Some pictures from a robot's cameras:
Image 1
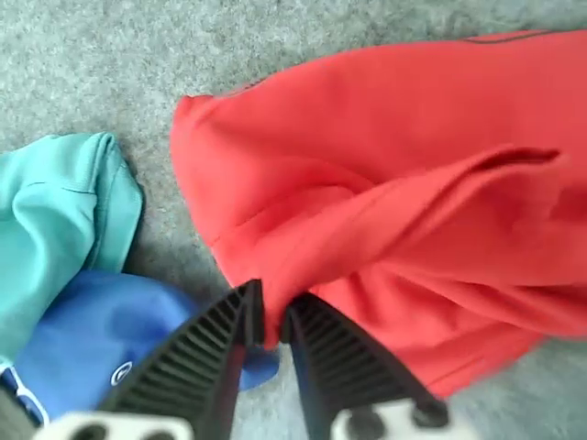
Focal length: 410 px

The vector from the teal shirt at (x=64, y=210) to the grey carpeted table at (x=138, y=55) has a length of 9.4 centimeters.
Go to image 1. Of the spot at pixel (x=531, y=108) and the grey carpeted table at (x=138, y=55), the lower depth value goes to the spot at pixel (x=531, y=108).
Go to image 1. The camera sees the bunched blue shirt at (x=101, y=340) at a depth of 19.6 centimeters.
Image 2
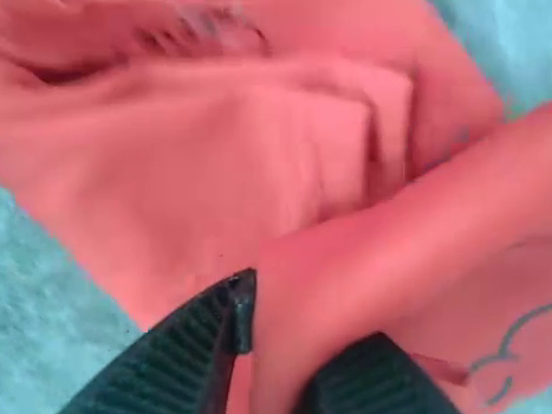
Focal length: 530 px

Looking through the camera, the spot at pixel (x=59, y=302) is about 17.3 centimeters away.
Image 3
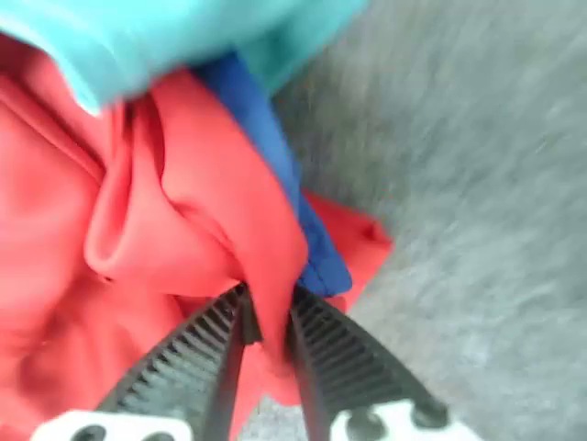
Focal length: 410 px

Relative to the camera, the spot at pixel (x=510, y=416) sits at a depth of 18.9 centimeters.
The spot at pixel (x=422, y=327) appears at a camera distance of 19.1 centimeters.
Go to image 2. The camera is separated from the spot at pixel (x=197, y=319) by 11.2 centimeters.
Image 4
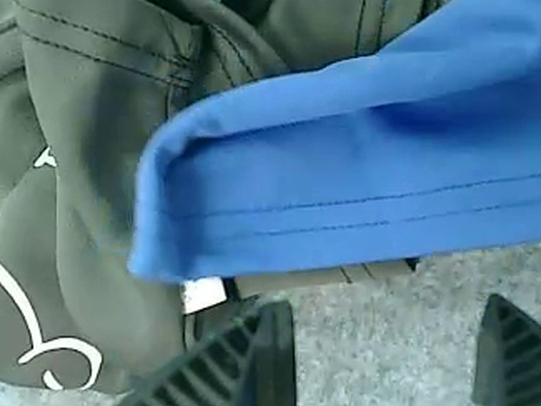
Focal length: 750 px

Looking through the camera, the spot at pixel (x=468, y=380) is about 23.6 centimeters away.
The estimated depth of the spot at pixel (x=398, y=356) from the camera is 24.0 centimeters.
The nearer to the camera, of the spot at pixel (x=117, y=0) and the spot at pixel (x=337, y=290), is the spot at pixel (x=117, y=0).
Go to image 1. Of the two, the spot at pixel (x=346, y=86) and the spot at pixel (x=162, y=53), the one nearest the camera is the spot at pixel (x=346, y=86).
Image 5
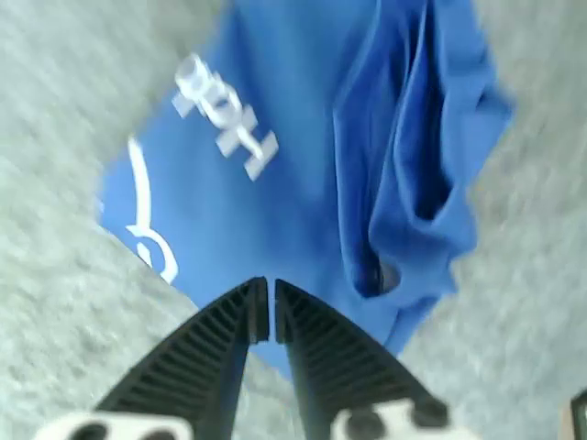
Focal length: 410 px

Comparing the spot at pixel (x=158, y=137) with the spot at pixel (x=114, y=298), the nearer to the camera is the spot at pixel (x=158, y=137).
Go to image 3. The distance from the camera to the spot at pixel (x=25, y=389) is 15.2 centimeters.
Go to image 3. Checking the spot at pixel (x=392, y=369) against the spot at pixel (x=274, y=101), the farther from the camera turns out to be the spot at pixel (x=274, y=101).
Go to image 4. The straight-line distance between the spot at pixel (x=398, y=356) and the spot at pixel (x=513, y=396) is 13.9 centimeters.
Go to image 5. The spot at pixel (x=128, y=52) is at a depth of 18.1 centimeters.
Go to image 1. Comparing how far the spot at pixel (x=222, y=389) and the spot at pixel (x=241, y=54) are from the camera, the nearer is the spot at pixel (x=222, y=389).
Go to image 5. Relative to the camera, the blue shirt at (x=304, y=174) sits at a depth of 18.5 centimeters.
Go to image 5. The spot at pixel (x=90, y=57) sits 18.2 centimeters from the camera.
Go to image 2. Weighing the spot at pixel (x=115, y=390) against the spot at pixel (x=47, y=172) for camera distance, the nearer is the spot at pixel (x=115, y=390).
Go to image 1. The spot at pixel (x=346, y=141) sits 18.0 centimeters from the camera.
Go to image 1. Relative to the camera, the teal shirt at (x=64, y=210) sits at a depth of 20.9 centimeters.
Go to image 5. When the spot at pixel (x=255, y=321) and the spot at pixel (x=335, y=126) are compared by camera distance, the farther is the spot at pixel (x=335, y=126).
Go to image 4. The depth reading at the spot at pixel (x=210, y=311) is 22.1 centimeters.
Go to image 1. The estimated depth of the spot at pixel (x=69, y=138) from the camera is 21.6 centimeters.
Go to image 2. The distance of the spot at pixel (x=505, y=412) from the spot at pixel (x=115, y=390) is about 14.7 centimeters.
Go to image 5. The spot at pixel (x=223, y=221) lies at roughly 18.8 centimeters from the camera.
